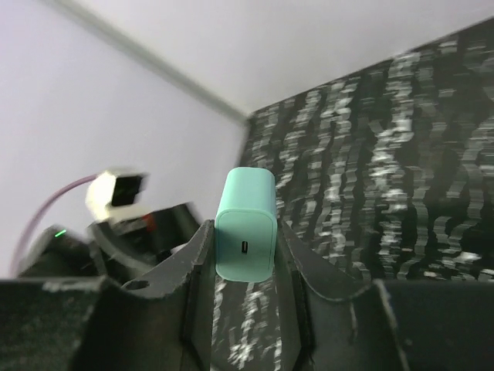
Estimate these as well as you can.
What size is the light teal charger plug along its longest edge? Tell me briefly.
=> About 5.8 cm.
Please work out how wide the light teal charger plug is. Tell me briefly.
=> Approximately 2.7 cm.
